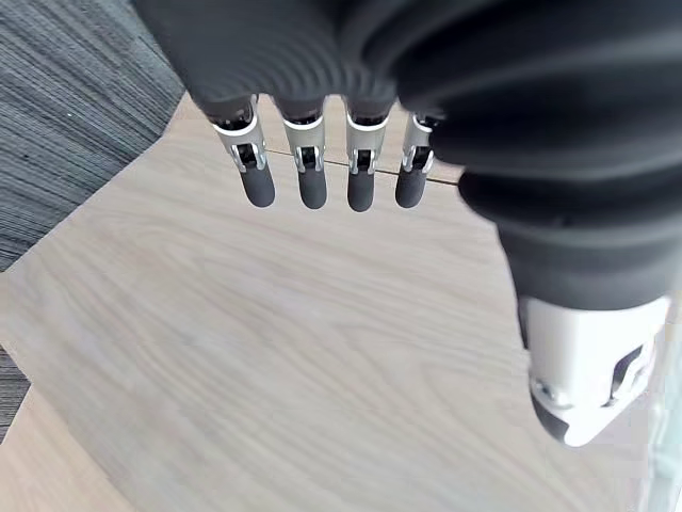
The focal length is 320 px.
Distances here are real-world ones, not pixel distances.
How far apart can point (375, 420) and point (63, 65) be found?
717 millimetres

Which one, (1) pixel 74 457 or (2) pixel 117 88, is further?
(2) pixel 117 88

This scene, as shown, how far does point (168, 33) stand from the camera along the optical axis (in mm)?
63

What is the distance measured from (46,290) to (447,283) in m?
0.621

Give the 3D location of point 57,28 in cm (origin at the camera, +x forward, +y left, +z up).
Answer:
(50.1, 46.5, 37.4)

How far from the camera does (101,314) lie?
46.2 centimetres

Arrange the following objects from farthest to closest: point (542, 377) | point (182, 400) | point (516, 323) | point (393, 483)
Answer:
1. point (182, 400)
2. point (516, 323)
3. point (393, 483)
4. point (542, 377)

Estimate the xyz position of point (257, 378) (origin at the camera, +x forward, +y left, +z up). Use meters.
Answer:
(0.350, 0.101, -0.122)

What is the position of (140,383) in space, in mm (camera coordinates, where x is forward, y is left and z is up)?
(392, 255, -143)

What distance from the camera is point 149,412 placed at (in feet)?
1.215

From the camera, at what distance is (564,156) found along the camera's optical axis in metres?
0.045

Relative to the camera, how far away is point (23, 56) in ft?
1.569

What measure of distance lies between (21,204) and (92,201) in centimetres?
10.3

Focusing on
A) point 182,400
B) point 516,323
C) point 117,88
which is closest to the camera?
point 516,323

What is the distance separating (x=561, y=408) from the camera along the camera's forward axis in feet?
0.230

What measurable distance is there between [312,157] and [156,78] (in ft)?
2.219

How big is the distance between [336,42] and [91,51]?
2.420 feet

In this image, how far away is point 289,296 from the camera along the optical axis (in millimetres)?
377

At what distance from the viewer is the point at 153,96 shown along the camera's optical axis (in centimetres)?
65.0

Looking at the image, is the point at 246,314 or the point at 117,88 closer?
the point at 246,314

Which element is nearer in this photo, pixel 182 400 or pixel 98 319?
pixel 182 400

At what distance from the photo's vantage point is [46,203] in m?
0.552

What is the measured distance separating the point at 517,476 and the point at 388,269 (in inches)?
8.88
